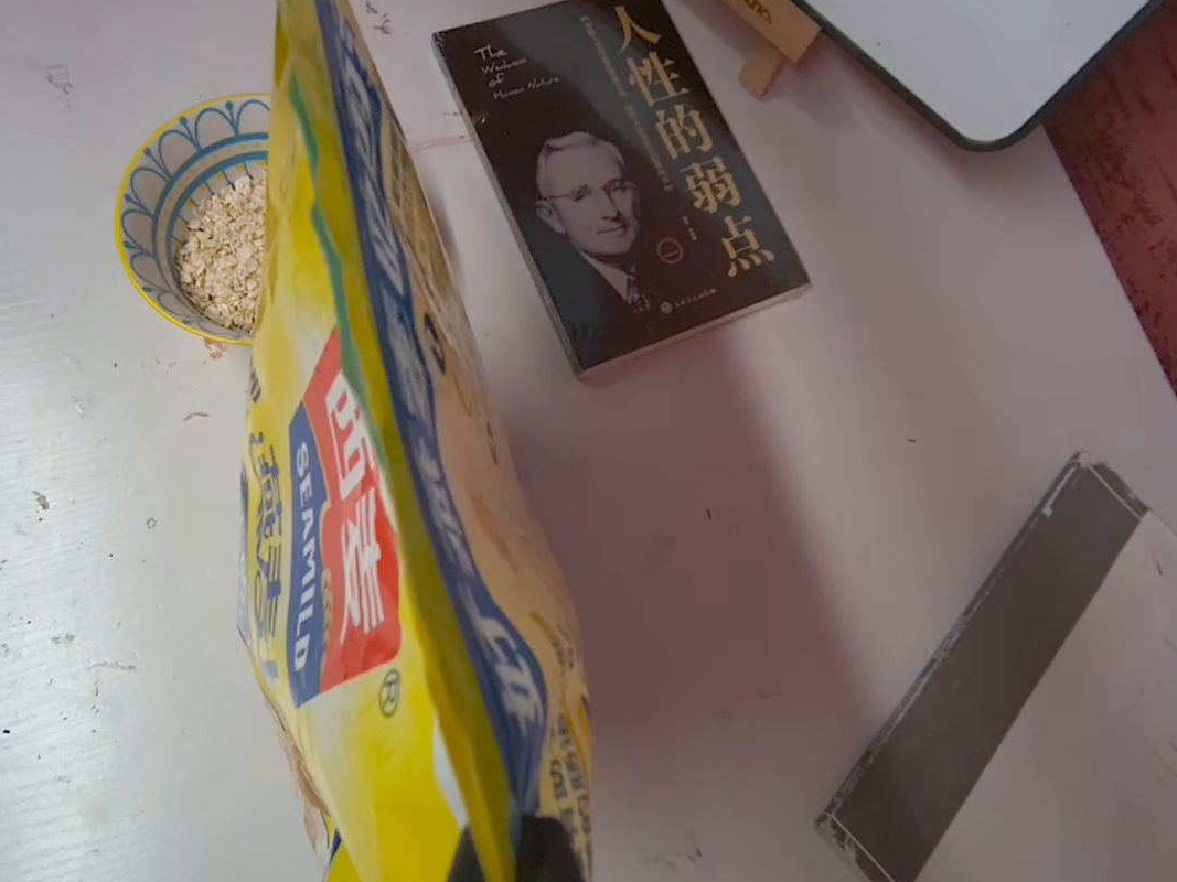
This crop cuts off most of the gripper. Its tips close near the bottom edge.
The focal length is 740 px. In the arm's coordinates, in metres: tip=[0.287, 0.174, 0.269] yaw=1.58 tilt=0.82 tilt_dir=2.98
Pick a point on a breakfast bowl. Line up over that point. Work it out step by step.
Breakfast bowl: pixel (157, 194)
Going straight down, the gripper lands at: (407, 763)
Error right in the picture: about -0.129 m
Error up in the picture: about 0.229 m
Picture right, in the arm's axes = (cos(yaw), sin(yaw)) = (cos(1.58), sin(1.58)) = (-0.009, 1.000)
Picture up, in the arm's axes = (-sin(yaw), cos(yaw)) = (-1.000, -0.009)
Move = error right * picture right + error up * picture up = -0.129 * (-0.009, 1.000) + 0.229 * (-1.000, -0.009) = (-0.228, -0.131) m
New position = tip + move = (0.287, 0.174) + (-0.228, -0.131) = (0.059, 0.043) m
Length of the move = sqrt((-0.228)^2 + (-0.131)^2) = 0.263 m
Lined up already (within 0.02 m)? 0.263 >= 0.02, so no
